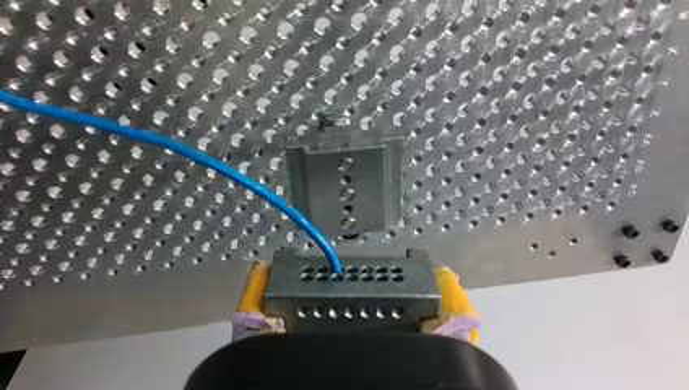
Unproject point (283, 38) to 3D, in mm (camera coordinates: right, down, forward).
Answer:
(-33, -90, 257)

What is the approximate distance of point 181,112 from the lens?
0.28 metres

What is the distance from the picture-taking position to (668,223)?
356 millimetres

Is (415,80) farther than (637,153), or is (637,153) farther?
(637,153)

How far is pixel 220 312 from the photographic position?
368mm

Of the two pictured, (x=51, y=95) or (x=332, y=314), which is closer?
(x=332, y=314)

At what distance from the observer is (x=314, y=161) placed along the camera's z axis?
17.6 centimetres

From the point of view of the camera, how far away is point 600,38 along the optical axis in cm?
27.2

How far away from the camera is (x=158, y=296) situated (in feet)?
1.16

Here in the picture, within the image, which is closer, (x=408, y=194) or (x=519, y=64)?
(x=519, y=64)

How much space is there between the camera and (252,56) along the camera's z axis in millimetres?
262

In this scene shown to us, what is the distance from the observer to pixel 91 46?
252 millimetres

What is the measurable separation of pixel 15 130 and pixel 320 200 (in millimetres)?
201

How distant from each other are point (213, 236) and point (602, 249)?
28.3 centimetres

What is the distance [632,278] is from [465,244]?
0.30 metres

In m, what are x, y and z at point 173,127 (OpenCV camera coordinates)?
(-0.099, -0.047, 0.281)

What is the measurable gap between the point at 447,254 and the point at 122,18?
0.825 feet
